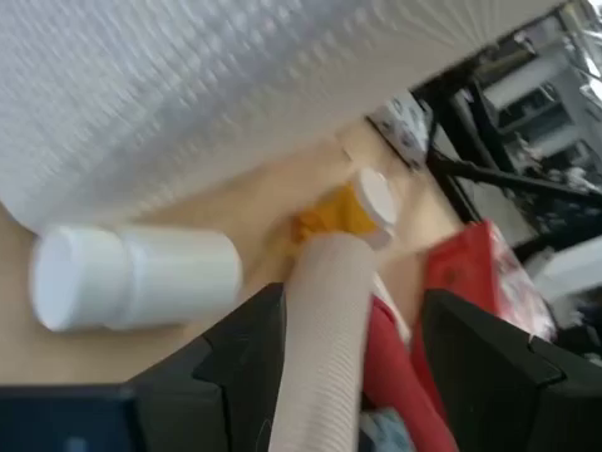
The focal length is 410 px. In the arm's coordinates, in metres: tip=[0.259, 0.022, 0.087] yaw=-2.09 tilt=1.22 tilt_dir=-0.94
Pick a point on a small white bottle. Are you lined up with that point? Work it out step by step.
Small white bottle: pixel (133, 276)
Going straight down, the gripper lands at: (128, 392)
Gap right in the image ≈ -0.026 m
Gap up in the image ≈ 0.033 m
Image right, in the arm's axes = (cos(yaw), sin(yaw)) = (cos(-2.09), sin(-2.09)) = (-0.496, -0.868)
Image up, in the arm's axes = (-sin(yaw), cos(yaw)) = (0.868, -0.496)
Move = gap right × image right + gap up × image up = -0.026 × (-0.496, -0.868) + 0.033 × (0.868, -0.496) = (0.042, 0.006) m
Goal = tip + move = (0.259, 0.022) + (0.042, 0.006) = (0.301, 0.028) m
Length of the move = √(0.042² + 0.006²) = 0.042 m
Lined up (within 0.02 m)? 0.042 ≥ 0.02, so no
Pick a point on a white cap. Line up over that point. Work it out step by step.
White cap: pixel (80, 261)
Going straight down, the gripper lands at: (128, 392)
Gap right in the image ≈ -0.045 m
Gap up in the image ≈ 0.030 m
Image right, in the arm's axes = (cos(yaw), sin(yaw)) = (cos(-2.09), sin(-2.09)) = (-0.496, -0.868)
Image up, in the arm's axes = (-sin(yaw), cos(yaw)) = (0.868, -0.496)
Move = gap right × image right + gap up × image up = -0.045 × (-0.496, -0.868) + 0.030 × (0.868, -0.496) = (0.048, 0.024) m
Goal = tip + move = (0.259, 0.022) + (0.048, 0.024) = (0.307, 0.046) m
Length of the move = √(0.048² + 0.024²) = 0.054 m
Lined up already (within 0.02 m)? 0.054 ≥ 0.02, so no
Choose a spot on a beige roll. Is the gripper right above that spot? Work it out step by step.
Beige roll: pixel (329, 286)
Going straight down, the gripper lands at: (128, 392)
Gap right in the image ≈ 0.089 m
Gap up in the image ≈ 0.078 m
Image right, in the arm's axes = (cos(yaw), sin(yaw)) = (cos(-2.09), sin(-2.09)) = (-0.496, -0.868)
Image up, in the arm's axes = (-sin(yaw), cos(yaw)) = (0.868, -0.496)
Move = gap right × image right + gap up × image up = 0.089 × (-0.496, -0.868) + 0.078 × (0.868, -0.496) = (0.024, -0.116) m
Goal = tip + move = (0.259, 0.022) + (0.024, -0.116) = (0.283, -0.094) m
Length of the move = √(0.024² + (-0.116)²) = 0.118 m
Lined up (within 0.02 m)? 0.118 ≥ 0.02, so no
